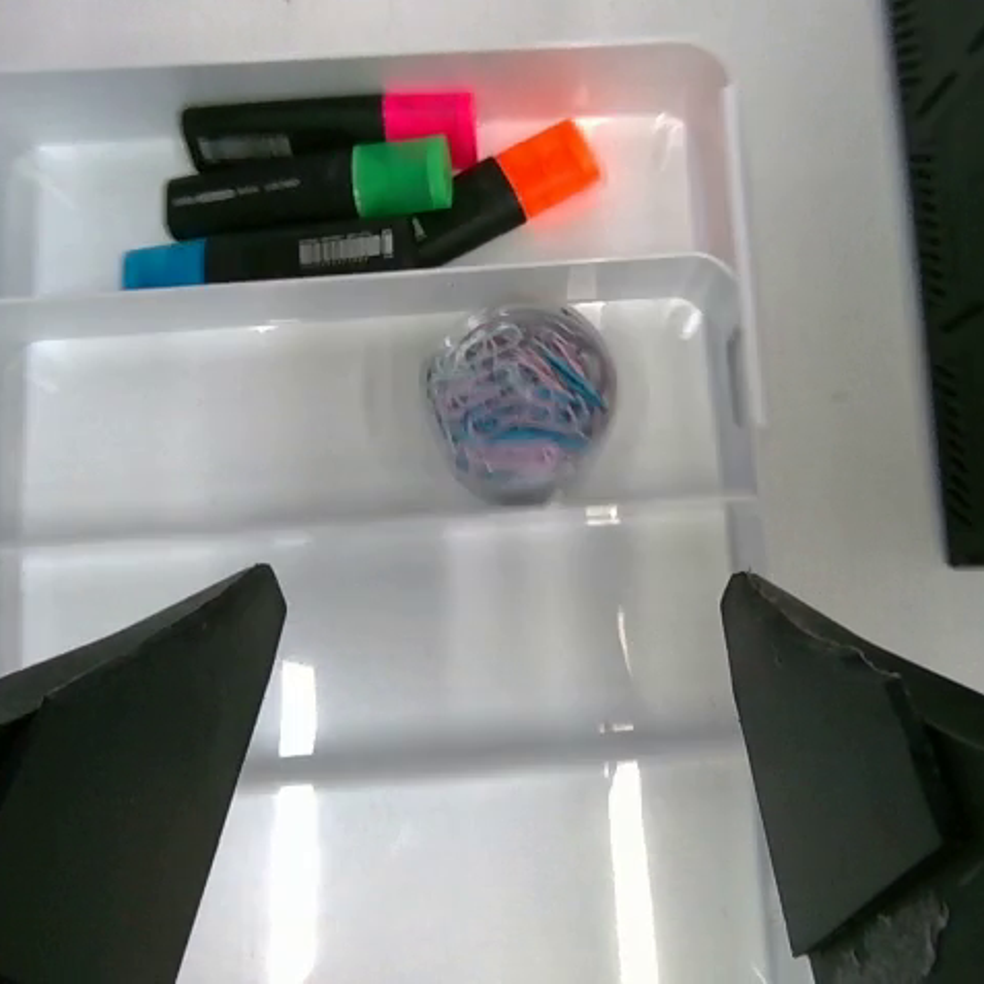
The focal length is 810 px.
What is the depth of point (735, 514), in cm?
28.8
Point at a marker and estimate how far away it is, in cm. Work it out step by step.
Position in the image: (275, 128)
Endpoints: (182, 132), (475, 132)
Span in the image = 475 − 182 = 293 px
Physical span ≈ 10.5 cm
Depth = focal length × physical span ÷ span in the image = 810 × 10.5 ÷ 293 = 29.0 cm
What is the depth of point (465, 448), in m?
0.26
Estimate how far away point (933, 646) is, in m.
0.29
